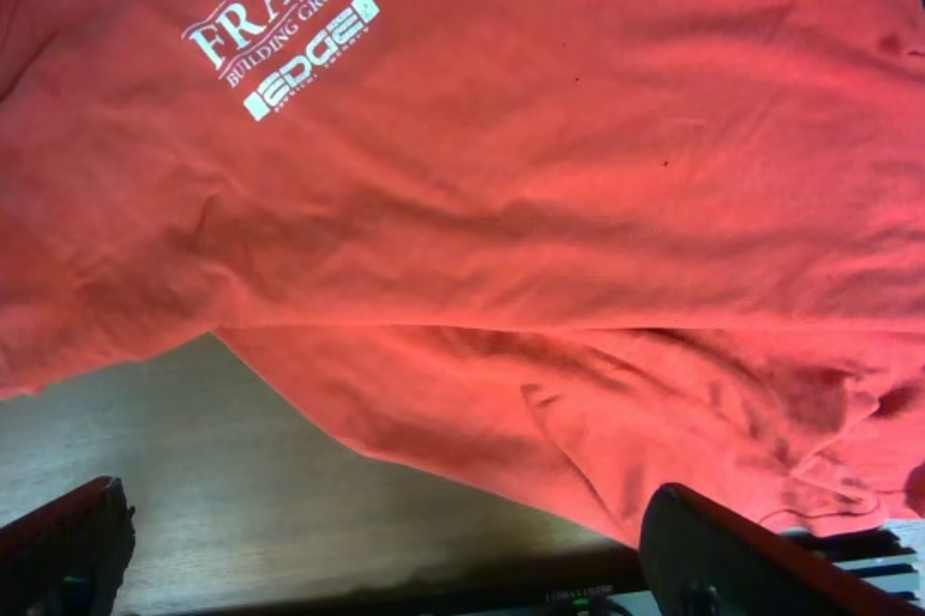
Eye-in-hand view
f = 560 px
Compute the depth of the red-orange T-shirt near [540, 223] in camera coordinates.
I'd estimate 13.2 inches.

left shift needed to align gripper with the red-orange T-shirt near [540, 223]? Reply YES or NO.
NO

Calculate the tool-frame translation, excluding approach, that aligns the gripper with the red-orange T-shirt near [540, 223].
It's 3.6 inches right and 0.9 inches down in the gripper's frame.

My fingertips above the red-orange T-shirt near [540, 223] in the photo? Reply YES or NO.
NO.

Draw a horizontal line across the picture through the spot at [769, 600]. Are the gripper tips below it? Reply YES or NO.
NO.

